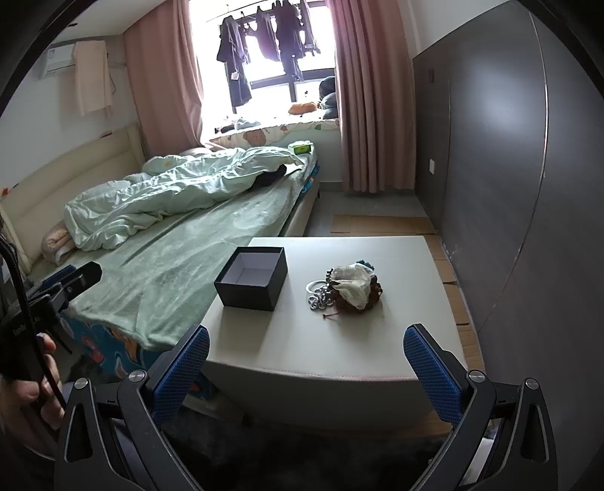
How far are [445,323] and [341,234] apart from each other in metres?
1.129

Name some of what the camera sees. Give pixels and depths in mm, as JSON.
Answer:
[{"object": "open black box", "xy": [251, 277], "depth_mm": 474}]

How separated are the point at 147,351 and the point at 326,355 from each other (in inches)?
13.93

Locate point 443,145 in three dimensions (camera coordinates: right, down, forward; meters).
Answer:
(0.776, -0.643, 1.030)

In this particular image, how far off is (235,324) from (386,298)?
0.877ft

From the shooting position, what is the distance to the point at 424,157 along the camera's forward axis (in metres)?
1.403

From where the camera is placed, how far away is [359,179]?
174.4 centimetres

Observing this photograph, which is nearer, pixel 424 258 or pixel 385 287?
pixel 385 287

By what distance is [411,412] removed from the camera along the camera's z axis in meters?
0.349

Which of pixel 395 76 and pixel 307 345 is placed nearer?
pixel 307 345

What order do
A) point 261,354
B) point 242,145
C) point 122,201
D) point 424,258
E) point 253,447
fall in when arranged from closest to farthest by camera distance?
point 261,354 < point 424,258 < point 253,447 < point 122,201 < point 242,145

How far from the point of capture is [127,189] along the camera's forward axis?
1.070m

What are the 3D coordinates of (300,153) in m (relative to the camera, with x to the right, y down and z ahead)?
(-0.035, -0.712, 1.452)

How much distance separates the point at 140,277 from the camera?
527 millimetres

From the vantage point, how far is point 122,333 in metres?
0.374

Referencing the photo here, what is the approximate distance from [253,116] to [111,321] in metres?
2.511

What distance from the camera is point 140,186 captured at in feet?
3.648

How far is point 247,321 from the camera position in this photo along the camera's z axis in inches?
15.18
